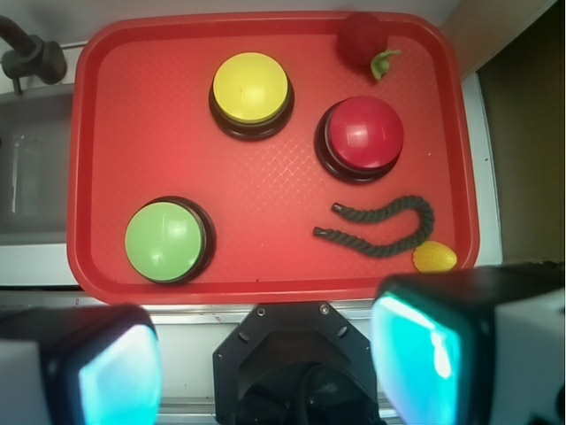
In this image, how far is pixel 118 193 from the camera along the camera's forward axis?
0.283 m

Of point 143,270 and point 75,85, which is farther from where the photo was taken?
point 75,85

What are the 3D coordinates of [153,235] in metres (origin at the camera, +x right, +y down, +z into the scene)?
(-0.095, 0.015, 0.240)

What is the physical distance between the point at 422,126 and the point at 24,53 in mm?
402

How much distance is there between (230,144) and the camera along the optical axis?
293mm

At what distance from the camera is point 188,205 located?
0.257 m

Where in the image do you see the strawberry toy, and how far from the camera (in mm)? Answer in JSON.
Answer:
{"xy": [363, 40], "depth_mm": 272}

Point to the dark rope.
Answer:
(382,251)

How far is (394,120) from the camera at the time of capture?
0.264 m

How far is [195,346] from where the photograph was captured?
10.92 inches

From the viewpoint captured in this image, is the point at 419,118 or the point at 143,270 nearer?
the point at 143,270

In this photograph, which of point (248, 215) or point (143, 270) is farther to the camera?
point (248, 215)

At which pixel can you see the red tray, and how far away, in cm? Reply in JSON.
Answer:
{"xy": [266, 189], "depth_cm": 29.0}

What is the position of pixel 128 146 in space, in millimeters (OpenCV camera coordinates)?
(-140, -70, 287)

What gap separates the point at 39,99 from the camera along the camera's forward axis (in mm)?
290

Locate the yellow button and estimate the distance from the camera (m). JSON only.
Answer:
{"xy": [252, 91], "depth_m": 0.268}

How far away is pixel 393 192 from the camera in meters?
0.289

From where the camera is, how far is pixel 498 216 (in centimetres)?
29.5

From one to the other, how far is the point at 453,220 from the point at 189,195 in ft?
0.867

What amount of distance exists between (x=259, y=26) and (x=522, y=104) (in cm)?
27.3

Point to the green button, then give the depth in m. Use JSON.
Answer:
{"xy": [165, 240], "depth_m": 0.239}

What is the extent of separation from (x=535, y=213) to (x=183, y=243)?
322 mm

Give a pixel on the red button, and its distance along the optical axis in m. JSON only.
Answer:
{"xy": [363, 135], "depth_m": 0.259}
